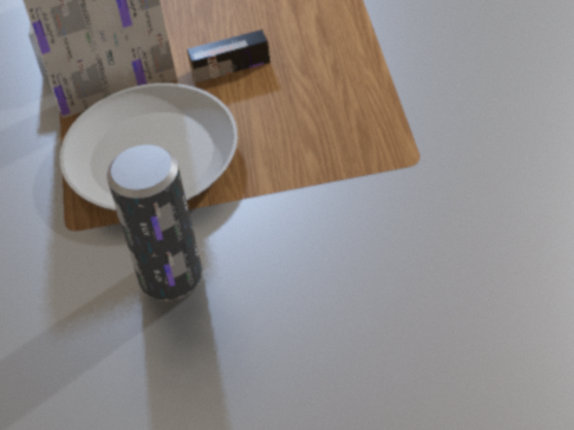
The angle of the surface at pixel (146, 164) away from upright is 90°.
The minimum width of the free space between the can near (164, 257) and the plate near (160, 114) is 3 cm.
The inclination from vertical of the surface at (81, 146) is 59°.
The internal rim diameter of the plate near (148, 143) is 15 cm.
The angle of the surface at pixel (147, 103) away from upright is 61°.
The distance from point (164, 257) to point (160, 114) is 22 cm.
